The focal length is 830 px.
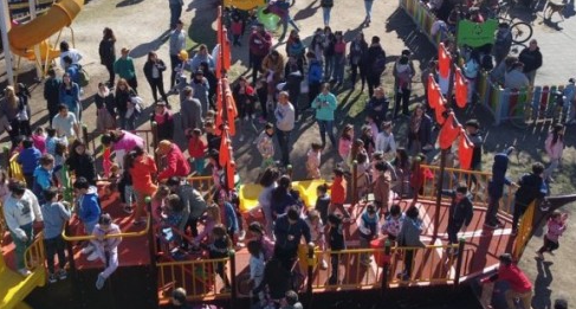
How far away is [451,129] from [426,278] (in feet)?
10.4

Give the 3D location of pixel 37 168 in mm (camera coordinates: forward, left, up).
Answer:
(13299, 4017, -226)

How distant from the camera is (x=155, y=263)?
11.4 meters

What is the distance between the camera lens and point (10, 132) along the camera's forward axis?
16.7 metres

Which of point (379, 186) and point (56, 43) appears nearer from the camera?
point (379, 186)

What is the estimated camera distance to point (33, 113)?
1891cm

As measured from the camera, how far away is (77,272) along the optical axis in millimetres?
11648

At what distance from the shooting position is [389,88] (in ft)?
66.7

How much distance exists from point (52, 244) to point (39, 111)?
26.7 ft

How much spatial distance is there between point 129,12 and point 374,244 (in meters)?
14.7

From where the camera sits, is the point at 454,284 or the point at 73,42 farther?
the point at 73,42

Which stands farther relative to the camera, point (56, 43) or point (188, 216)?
point (56, 43)

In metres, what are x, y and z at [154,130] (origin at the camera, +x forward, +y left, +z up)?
(15.17, 2.44, 0.43)

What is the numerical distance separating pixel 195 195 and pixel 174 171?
1.18 metres

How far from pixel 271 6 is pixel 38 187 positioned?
449 inches

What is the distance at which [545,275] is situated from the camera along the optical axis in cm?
1366

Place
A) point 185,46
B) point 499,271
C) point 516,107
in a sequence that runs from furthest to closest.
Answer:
point 185,46 → point 516,107 → point 499,271

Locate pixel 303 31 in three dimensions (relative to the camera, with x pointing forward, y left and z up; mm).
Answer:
(23895, -443, 3549)

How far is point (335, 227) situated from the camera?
38.7 feet

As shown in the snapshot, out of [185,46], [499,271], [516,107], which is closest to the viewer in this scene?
[499,271]

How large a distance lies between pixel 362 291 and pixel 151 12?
1521 cm

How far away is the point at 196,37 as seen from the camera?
912 inches

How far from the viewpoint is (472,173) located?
14530 mm
